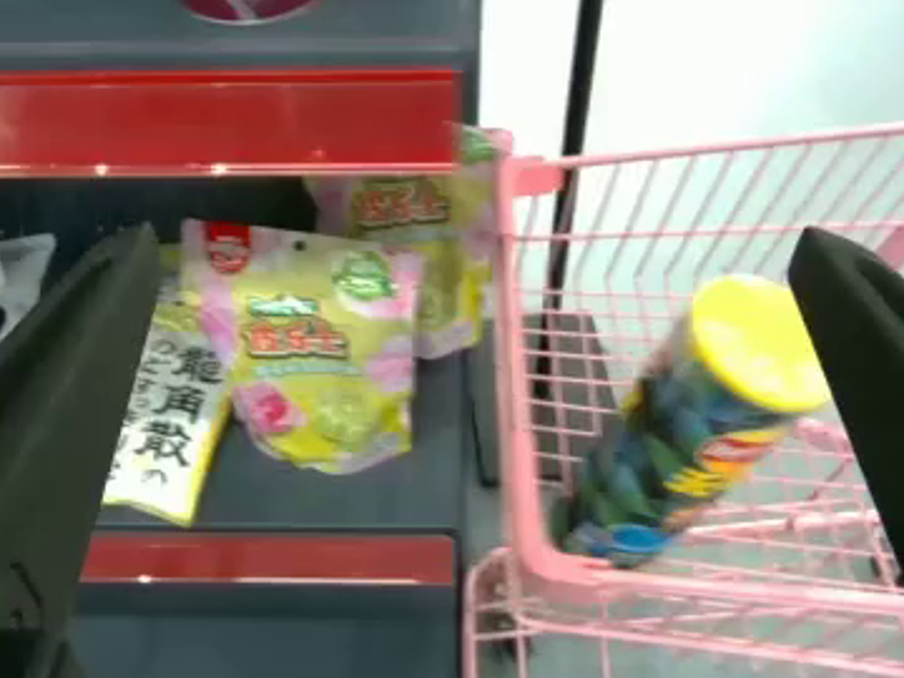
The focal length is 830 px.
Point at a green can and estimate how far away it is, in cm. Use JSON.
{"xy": [691, 428], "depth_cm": 38.3}
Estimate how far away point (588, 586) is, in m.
0.386
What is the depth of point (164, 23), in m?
0.325
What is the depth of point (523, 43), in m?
1.977
